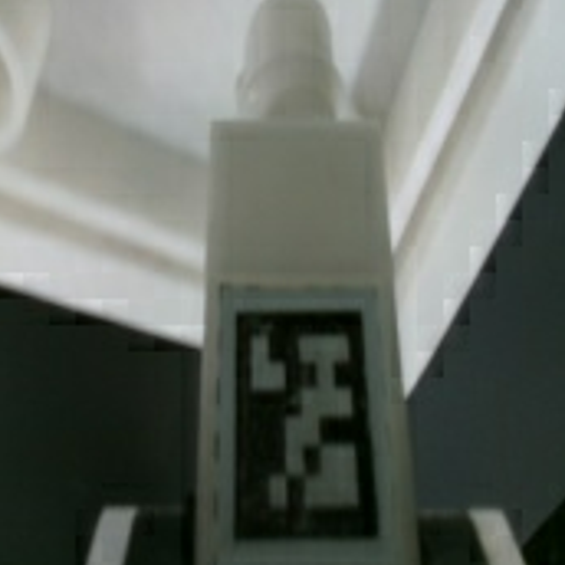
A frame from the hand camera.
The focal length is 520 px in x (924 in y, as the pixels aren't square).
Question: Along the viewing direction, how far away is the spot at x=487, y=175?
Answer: 16.7 centimeters

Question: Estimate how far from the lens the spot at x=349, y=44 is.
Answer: 17.6 centimeters

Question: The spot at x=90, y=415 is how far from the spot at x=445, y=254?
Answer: 18.9 centimeters

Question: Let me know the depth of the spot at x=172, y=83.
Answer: 18.2 centimeters

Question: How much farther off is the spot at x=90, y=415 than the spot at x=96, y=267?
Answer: 9.2 centimeters

